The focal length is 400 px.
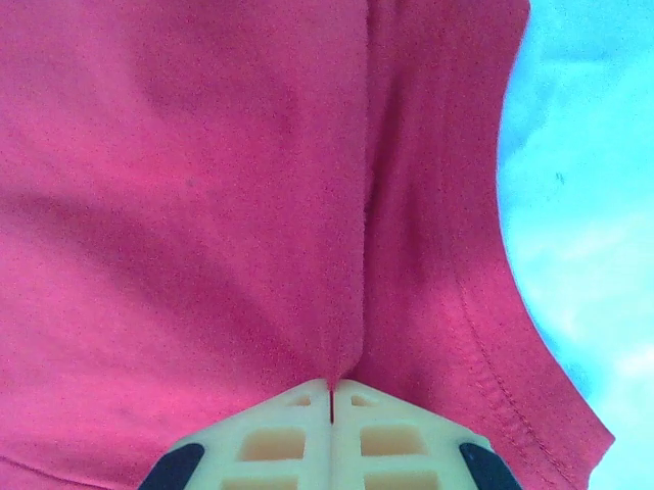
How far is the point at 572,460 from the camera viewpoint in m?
0.137

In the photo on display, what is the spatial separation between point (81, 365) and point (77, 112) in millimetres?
88

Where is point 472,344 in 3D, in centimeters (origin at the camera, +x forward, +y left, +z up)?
(14.0, -5.1, -3.3)

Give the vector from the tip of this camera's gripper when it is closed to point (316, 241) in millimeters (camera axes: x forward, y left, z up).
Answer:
(37, 4, 38)

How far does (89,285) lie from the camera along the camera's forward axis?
0.138 meters

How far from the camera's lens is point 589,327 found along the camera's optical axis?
141 mm

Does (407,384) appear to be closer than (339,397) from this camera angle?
No

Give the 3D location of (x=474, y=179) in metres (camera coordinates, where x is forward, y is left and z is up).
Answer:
(0.135, -0.050, 0.024)

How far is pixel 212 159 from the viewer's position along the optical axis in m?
0.135

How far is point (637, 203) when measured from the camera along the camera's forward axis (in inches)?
5.27

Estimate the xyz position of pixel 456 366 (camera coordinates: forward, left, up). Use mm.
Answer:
(140, -45, -41)

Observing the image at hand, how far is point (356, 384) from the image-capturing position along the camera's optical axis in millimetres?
86

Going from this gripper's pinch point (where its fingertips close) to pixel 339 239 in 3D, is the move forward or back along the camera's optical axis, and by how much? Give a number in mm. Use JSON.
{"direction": "forward", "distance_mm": 35}

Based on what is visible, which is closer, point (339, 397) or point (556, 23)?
point (339, 397)

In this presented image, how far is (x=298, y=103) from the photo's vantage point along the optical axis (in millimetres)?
128

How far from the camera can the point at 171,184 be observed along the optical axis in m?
0.137

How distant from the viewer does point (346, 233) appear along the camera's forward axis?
0.128 m

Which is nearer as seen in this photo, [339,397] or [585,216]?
[339,397]

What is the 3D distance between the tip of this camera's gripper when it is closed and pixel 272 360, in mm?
47

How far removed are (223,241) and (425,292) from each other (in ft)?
0.235

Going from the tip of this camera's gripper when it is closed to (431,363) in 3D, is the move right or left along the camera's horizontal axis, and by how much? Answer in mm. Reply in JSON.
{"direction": "right", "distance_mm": 36}

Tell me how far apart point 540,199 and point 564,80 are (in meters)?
0.040

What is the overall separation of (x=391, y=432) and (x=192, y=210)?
0.326 ft

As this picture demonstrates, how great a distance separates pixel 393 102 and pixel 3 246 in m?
0.143

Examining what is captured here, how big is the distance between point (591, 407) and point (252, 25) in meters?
0.178
